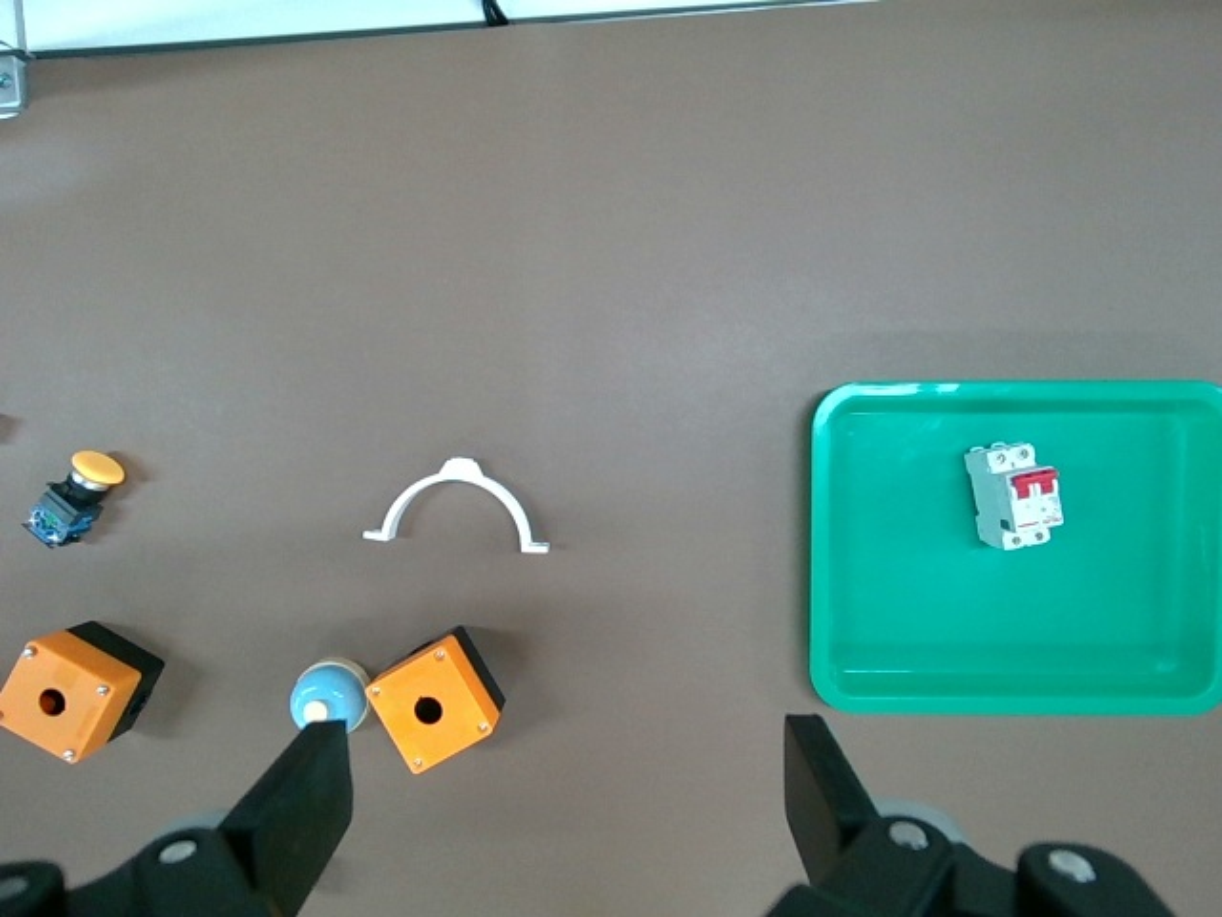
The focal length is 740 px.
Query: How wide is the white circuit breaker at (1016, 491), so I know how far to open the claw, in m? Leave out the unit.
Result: 0.060
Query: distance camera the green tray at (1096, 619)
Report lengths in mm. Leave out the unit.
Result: 603
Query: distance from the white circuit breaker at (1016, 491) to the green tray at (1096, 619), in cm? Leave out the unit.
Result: 16.1
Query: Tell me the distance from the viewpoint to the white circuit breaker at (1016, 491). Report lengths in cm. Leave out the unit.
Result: 54.0
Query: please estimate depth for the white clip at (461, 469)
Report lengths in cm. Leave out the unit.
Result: 60.4
